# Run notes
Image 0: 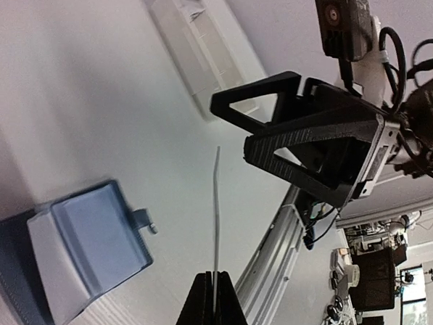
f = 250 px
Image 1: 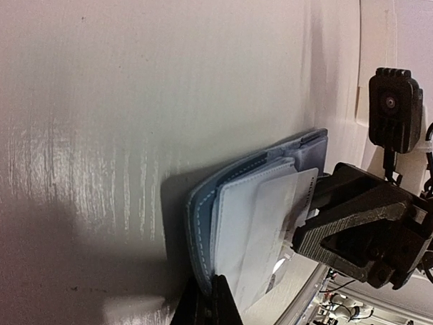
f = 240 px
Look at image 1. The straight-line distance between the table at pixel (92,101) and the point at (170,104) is 2.3 cm.
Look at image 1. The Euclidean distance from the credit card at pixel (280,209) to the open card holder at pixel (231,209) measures 4.6 cm.
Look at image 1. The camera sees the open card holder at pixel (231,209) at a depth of 8.7 cm.
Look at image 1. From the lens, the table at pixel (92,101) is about 4.7 cm away.
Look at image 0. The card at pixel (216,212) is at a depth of 37.6 cm.
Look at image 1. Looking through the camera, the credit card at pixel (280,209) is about 12.3 cm away.
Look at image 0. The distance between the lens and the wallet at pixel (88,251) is 21.2 cm.
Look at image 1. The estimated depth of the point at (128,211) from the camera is 6.2 cm.
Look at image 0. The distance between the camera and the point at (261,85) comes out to 19.5 cm.
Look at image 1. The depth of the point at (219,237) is 8.6 cm.
